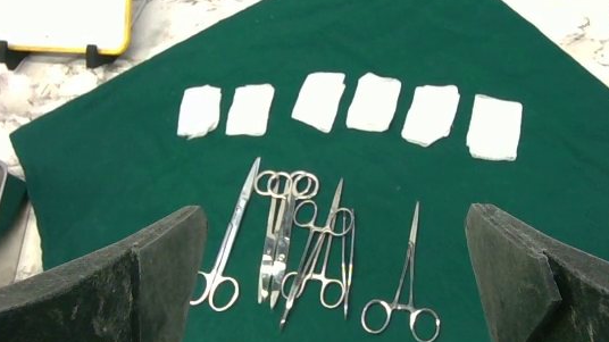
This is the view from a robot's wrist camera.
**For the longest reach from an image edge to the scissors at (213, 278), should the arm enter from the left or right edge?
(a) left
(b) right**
b

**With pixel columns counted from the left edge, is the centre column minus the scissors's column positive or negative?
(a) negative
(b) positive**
b

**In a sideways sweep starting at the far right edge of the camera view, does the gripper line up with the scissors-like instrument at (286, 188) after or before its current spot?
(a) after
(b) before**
a

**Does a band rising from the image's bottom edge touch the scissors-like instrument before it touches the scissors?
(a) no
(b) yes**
a

